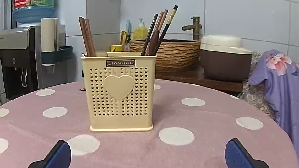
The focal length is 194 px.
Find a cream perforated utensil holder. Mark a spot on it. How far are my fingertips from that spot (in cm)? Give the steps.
Where the fingertips would meet: pixel (149, 139), depth: about 12.9 cm
Cream perforated utensil holder: pixel (120, 92), depth: about 36.6 cm
Ahead = object depth - fingertip depth = 36.6 - 12.9 = 23.7 cm
Right of the fingertips: about -5.2 cm
Down from the fingertips: about -2.4 cm
Distance = sqrt(ahead^2 + right^2 + down^2) = sqrt(23.7^2 + (-5.2)^2 + (-2.4)^2) = 24.4 cm
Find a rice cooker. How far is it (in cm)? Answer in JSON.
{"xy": [224, 59], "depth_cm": 72.5}
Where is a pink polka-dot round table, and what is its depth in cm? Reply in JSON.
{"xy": [179, 166], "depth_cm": 28.3}
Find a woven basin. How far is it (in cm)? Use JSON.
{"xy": [169, 53], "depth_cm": 86.2}
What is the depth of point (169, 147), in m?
0.337
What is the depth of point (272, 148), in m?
0.306
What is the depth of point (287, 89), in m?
0.635
